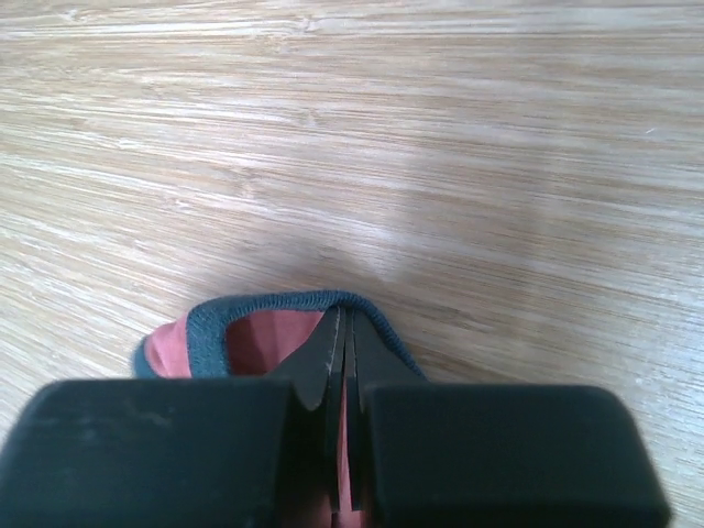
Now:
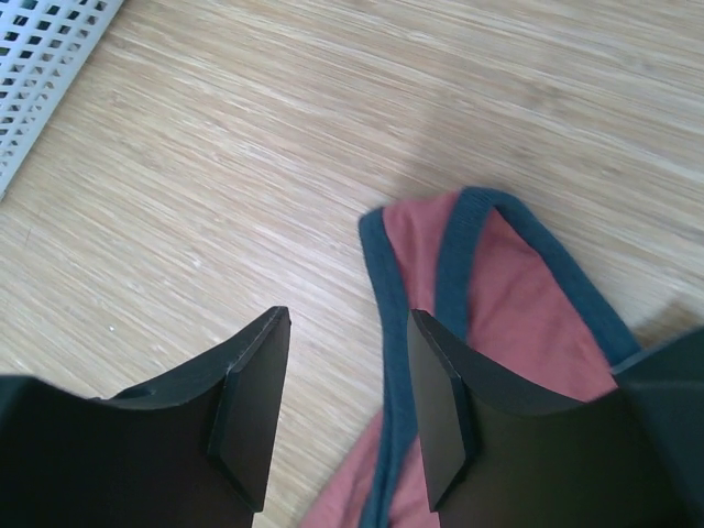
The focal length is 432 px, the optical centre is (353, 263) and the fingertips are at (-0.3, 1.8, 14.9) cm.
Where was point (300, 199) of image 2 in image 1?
[100, 327]
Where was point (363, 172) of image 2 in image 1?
[133, 292]
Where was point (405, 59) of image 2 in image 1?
[125, 170]
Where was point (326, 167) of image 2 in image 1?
[106, 292]
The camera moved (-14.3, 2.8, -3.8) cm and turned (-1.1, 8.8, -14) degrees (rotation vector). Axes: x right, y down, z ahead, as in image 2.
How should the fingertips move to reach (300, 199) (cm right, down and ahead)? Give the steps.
Match in image 1: (100, 327)
Lens distortion: small
Corrected for the turn = (100, 327) rotated by (1.1, -8.8, 14) degrees = (-6, 247)
Shift in x = -6 - 300 = -306 px
Pixels from centre = -6 - 353 = -359 px
Depth = (focal length * move right - pixels from centre * move ahead) / shift = (432 * (-14.3) - (-359) * (-3.8)) / (-306) = (-6177.6 - 1364.2) / (-306) = -7541.8 / (-306) = 24.6 cm
Right of the camera = (x - centre x) * depth / focal length = (300 - 353) * 24.6 / 432 = -3.0 cm
Down from the camera = (y - centre y) * depth / focal length = (199 - 263) * 24.6 / 432 = -3.6 cm
From the fingertips = (right, down, depth) - fingertips = (-3.0, -3.6, 24.6) - (-0.3, 1.8, 14.9) = (-2.7, -5.4, 9.7) cm
If I closed now, would that point be between the fingertips? no
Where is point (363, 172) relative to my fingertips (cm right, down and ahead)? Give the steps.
Match in image 1: (133, 292)
Lens distortion: small
Corrected for the turn = (133, 292) rotated by (1.1, -8.8, 14) degrees = (43, 218)
Shift in x = 43 - 363 = -320 px
Pixels from centre = 43 - 353 = -310 px
Depth = (focal length * move right - pixels from centre * move ahead) / shift = (432 * (-14.3) - (-310) * (-3.8)) / (-320) = (-6177.6 - 1178) / (-320) = -7355.6 / (-320) = 23.0 cm
Right of the camera = (x - centre x) * depth / focal length = (363 - 353) * 23.0 / 432 = 0.5 cm
Down from the camera = (y - centre y) * depth / focal length = (172 - 263) * 23.0 / 432 = -4.8 cm
From the fingertips = (right, down, depth) - fingertips = (0.5, -4.8, 23.0) - (-0.3, 1.8, 14.9) = (0.8, -6.6, 8.1) cm
If I closed now, would that point be between the fingertips? no
